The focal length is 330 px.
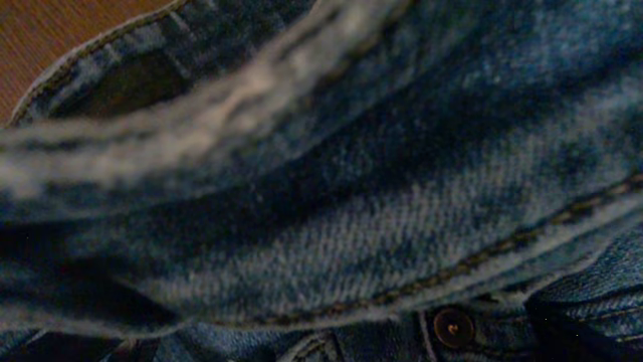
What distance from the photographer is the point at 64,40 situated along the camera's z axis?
117mm

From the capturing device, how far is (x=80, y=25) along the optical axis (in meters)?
0.117

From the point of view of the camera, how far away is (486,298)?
0.099 metres

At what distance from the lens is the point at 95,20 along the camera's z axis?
11.6 cm

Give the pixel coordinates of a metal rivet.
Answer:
(452,327)

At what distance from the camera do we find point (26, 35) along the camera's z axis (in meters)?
0.117

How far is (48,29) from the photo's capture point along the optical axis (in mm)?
117

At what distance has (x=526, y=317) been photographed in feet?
0.242
